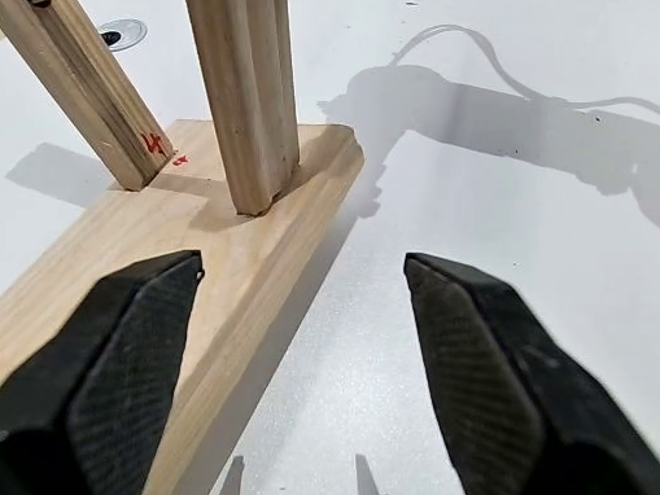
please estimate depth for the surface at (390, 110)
12.2 inches
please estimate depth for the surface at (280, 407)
7.3 inches
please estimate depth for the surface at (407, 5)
15.7 inches
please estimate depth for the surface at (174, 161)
9.1 inches
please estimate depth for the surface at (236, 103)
5.8 inches
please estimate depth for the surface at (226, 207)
7.5 inches
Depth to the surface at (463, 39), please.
14.2 inches
